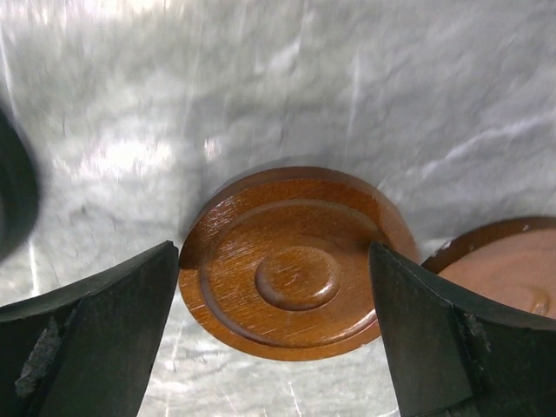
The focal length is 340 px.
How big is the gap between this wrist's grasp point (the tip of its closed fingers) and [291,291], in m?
0.025

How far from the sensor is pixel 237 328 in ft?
0.562

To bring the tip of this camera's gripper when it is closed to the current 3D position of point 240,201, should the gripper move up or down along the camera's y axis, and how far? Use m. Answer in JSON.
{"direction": "up", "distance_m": 0.020}

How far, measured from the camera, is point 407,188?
14.5 centimetres

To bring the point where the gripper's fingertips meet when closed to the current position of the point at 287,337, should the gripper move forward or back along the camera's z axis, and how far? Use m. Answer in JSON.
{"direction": "forward", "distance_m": 0.025}

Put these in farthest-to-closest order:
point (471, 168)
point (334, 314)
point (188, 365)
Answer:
1. point (188, 365)
2. point (334, 314)
3. point (471, 168)

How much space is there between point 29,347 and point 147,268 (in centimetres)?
5.3

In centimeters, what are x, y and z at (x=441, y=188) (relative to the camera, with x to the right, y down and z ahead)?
(6.7, -0.8, 14.5)

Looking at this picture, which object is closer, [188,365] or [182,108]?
[182,108]

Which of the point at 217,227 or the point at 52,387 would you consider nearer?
the point at 52,387

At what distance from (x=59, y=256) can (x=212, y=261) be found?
76 mm

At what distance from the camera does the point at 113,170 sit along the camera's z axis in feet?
0.454

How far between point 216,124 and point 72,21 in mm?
56

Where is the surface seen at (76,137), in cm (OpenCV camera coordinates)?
(-8.0, -2.7, 13.1)

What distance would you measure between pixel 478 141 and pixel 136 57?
0.131m

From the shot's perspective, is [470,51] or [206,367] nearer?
[470,51]

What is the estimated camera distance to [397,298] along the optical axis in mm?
110

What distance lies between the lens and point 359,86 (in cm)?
12.3

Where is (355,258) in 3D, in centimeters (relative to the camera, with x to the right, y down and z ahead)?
(3.1, 2.3, 15.1)

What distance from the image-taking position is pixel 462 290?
92 mm

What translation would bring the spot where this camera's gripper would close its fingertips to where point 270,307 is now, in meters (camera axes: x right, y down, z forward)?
(-0.001, 0.030, 0.016)

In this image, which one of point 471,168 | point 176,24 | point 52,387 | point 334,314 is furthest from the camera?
point 334,314

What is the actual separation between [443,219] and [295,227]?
68mm

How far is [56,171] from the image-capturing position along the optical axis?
0.454 feet

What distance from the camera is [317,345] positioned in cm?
17.8

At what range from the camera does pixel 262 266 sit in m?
0.152

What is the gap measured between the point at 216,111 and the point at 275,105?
0.87 inches
